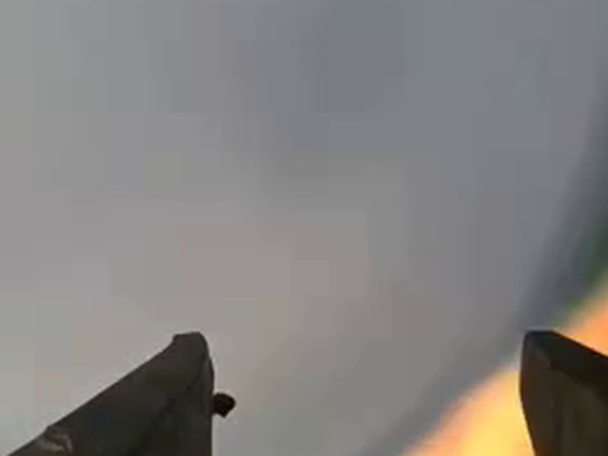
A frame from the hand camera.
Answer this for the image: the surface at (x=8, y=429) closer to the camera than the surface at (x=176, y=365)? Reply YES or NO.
NO
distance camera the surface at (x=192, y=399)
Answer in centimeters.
8.9 cm
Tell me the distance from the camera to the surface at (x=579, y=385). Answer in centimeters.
8.7 cm
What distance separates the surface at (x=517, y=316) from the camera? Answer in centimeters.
15.1 cm
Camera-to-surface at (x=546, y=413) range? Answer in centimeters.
9.7 cm
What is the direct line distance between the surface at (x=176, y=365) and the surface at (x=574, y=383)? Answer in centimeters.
4.8 cm
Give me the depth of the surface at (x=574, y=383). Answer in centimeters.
8.8 cm
